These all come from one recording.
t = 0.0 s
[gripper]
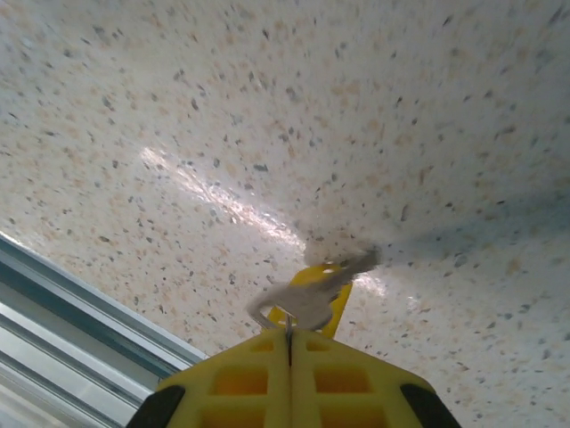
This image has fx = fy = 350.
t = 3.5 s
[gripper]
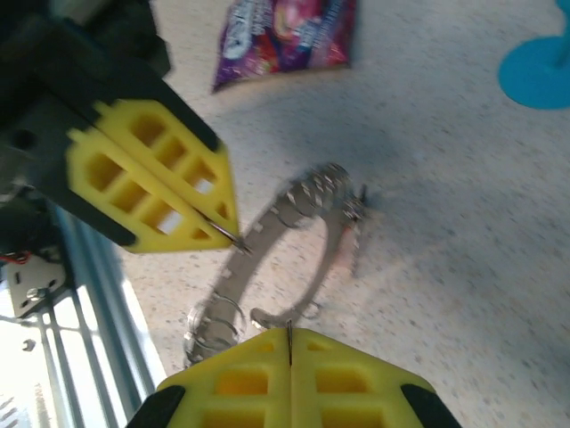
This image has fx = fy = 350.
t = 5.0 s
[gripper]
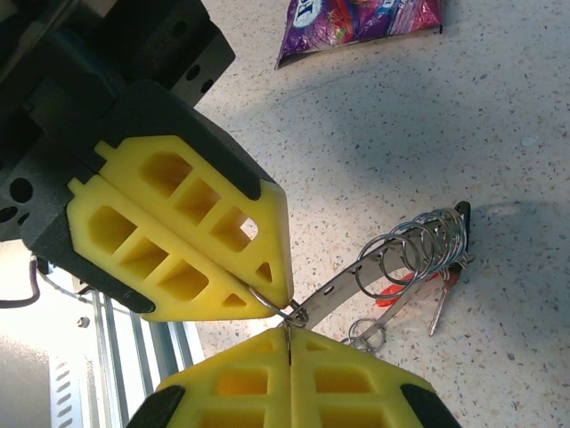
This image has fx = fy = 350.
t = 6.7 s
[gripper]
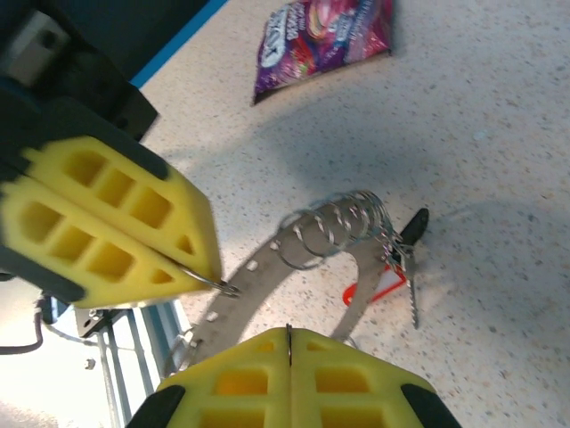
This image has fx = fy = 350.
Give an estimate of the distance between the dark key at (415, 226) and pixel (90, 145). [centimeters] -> 20.4 centimeters
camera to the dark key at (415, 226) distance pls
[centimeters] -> 24.1 centimeters
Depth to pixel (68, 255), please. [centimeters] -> 10.3 centimeters
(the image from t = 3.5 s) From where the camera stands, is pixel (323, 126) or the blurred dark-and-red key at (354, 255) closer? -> the blurred dark-and-red key at (354, 255)
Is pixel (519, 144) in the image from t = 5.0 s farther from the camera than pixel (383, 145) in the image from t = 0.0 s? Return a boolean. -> true
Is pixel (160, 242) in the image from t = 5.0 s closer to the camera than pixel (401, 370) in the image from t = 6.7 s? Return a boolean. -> false
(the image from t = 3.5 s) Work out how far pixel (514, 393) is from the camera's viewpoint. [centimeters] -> 21.7 centimeters
